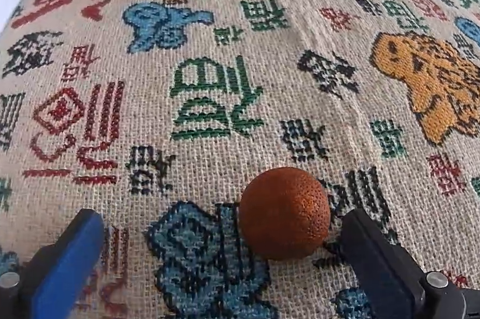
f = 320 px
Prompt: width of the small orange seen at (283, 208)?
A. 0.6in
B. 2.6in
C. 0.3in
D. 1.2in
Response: D

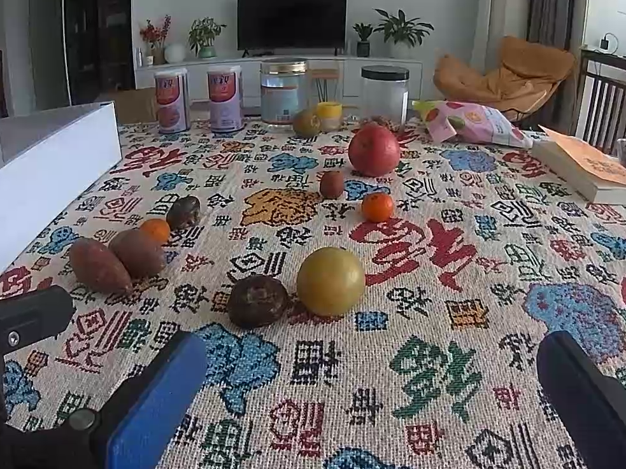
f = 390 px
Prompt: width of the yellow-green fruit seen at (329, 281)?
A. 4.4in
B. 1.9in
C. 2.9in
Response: B

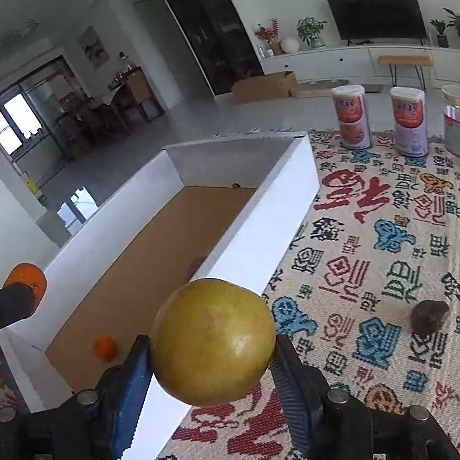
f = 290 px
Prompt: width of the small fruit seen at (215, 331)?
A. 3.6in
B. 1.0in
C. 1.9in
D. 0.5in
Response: C

